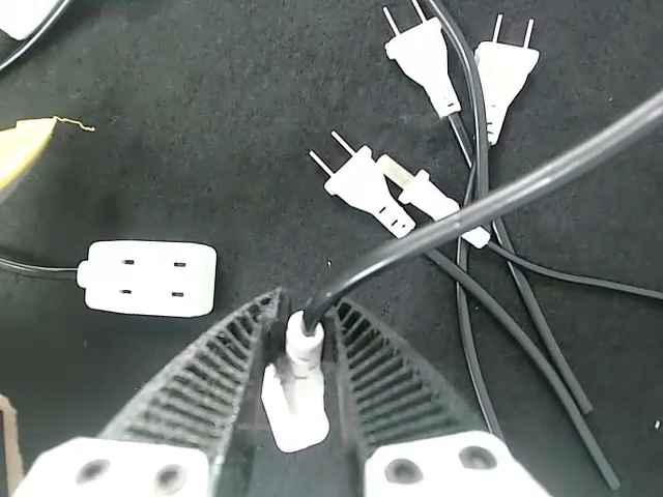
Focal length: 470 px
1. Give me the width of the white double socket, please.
about 2.9 cm
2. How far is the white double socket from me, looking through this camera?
about 18.6 cm
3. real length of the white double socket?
about 5.5 cm
